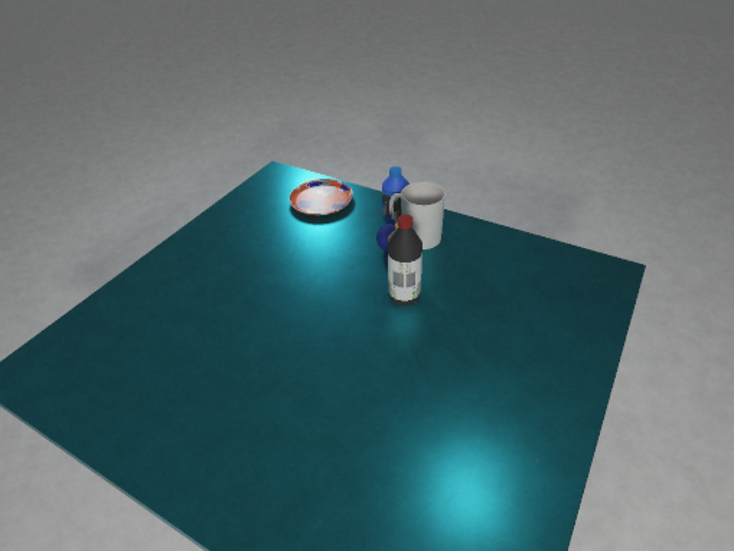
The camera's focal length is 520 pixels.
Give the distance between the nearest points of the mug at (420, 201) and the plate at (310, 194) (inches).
5.8
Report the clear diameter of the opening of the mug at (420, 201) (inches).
3.8
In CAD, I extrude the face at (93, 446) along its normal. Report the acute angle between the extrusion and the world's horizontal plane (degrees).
90
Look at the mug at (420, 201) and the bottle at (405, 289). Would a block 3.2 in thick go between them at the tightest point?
Yes.
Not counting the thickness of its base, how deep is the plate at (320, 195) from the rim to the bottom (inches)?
0.5
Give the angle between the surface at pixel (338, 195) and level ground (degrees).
2
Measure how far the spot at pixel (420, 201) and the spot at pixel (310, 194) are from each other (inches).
13.2
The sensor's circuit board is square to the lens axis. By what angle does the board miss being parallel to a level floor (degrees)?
48
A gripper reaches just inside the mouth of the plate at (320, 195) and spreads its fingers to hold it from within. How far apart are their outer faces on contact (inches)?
6.6
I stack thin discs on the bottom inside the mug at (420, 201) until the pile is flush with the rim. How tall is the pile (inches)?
4.9
